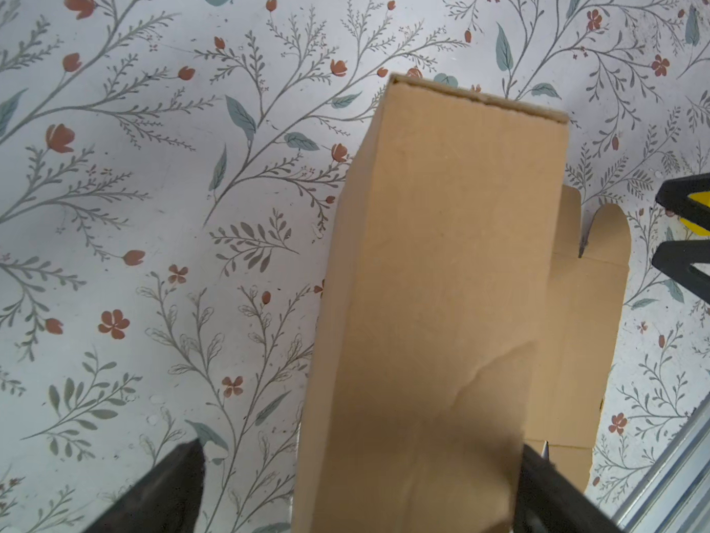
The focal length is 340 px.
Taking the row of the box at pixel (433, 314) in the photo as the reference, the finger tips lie below it.
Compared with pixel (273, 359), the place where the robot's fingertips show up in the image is lower.
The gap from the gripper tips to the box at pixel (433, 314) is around 4.7 cm.
